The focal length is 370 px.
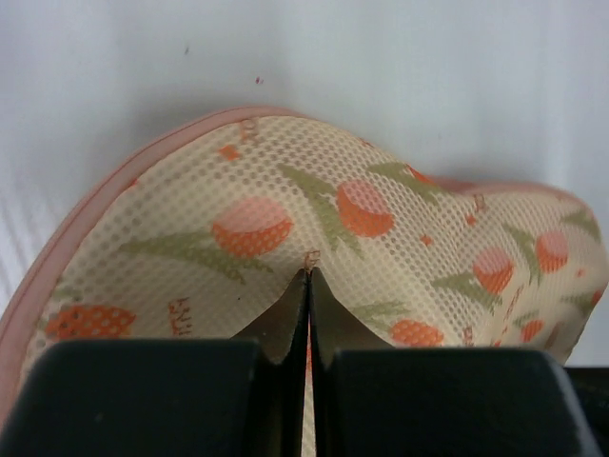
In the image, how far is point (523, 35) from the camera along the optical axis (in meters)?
0.222

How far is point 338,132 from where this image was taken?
0.154 metres

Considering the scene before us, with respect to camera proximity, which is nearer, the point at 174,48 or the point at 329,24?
the point at 174,48

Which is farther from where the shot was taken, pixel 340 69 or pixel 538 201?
pixel 538 201

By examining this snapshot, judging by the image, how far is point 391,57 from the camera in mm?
179

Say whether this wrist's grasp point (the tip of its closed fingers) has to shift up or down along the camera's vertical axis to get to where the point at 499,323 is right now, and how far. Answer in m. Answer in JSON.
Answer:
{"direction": "down", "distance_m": 0.030}

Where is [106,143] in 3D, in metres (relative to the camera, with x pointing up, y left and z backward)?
(0.030, 0.071, -0.128)

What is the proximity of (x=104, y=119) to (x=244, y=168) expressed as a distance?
0.164 feet

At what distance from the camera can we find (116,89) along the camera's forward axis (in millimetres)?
127

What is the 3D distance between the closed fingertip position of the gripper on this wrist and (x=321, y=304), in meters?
0.045

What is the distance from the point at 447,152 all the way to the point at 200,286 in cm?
15.0

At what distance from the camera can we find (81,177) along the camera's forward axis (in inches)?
4.96

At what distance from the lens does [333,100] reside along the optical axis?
0.167 m

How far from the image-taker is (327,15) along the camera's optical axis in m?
0.160

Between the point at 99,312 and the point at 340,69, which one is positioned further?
the point at 340,69

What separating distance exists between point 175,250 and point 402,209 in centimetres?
9.6

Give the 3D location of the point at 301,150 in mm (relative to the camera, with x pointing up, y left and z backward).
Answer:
(31, 3, -145)

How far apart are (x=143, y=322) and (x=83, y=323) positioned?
18mm

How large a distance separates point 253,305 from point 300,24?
11.7 centimetres

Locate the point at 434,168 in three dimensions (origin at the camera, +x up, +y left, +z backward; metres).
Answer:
(0.033, -0.068, -0.202)

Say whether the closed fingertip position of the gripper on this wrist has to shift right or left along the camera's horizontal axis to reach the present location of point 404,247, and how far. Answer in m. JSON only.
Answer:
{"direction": "right", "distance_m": 0.043}

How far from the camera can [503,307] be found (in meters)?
0.194

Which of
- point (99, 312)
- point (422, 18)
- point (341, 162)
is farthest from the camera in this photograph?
point (422, 18)

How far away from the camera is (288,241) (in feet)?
0.463

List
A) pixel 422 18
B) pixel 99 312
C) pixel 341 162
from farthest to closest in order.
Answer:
pixel 422 18 > pixel 341 162 > pixel 99 312

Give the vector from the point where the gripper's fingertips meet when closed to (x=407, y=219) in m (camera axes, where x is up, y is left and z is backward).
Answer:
(0.023, -0.045, -0.016)

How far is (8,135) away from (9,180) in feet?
0.046
